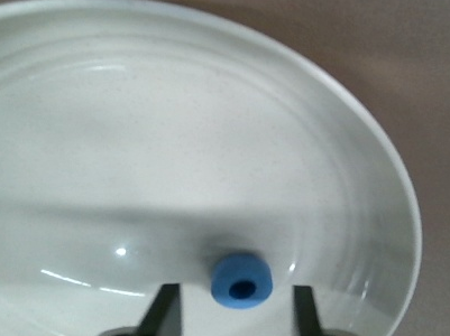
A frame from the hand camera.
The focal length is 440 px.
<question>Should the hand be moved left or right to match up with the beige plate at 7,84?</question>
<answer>Left.</answer>
